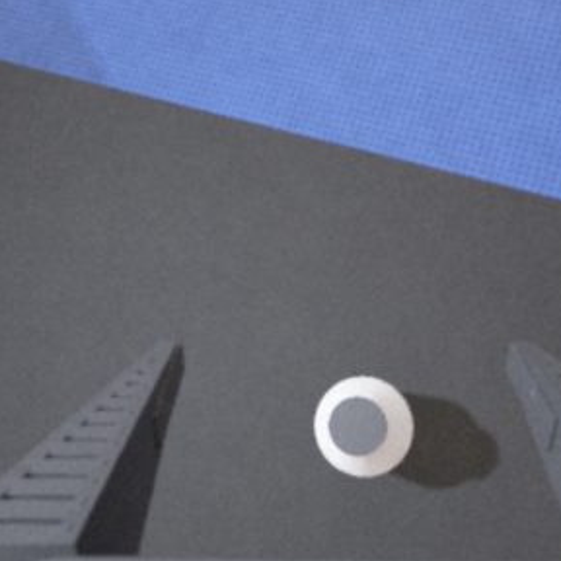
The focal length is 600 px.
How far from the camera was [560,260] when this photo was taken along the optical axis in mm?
454

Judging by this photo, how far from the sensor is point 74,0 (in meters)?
1.732

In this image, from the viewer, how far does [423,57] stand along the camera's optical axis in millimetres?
1471

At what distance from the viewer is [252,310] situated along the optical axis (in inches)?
19.46

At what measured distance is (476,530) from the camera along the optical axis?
422mm

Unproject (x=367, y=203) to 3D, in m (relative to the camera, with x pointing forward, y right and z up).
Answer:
(0.496, 0.073, 0.064)

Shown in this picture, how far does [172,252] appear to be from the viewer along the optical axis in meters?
0.521

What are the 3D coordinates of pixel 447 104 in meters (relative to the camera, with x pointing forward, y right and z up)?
(1.431, 0.401, 0.423)

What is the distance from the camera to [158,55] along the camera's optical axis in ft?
5.350

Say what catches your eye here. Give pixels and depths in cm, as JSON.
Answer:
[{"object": "bottle", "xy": [363, 427], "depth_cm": 30.0}]

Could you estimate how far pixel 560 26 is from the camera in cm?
141.9
